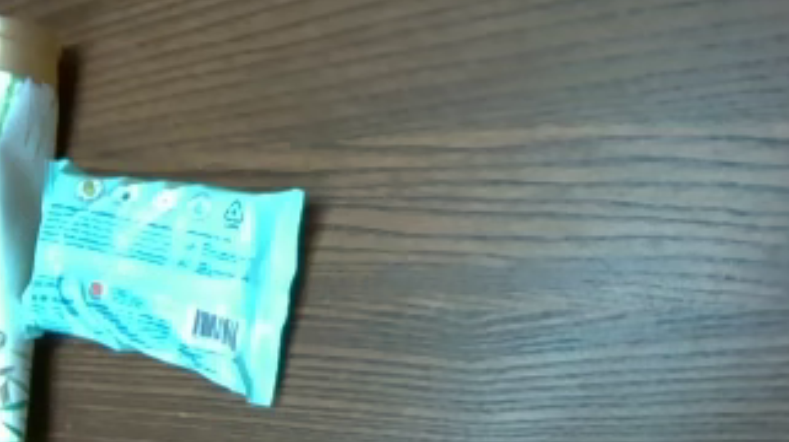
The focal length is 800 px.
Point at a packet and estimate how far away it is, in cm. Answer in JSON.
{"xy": [165, 266], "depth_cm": 33.2}
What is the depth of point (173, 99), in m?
0.37
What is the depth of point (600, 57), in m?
0.32
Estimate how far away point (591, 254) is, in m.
0.30
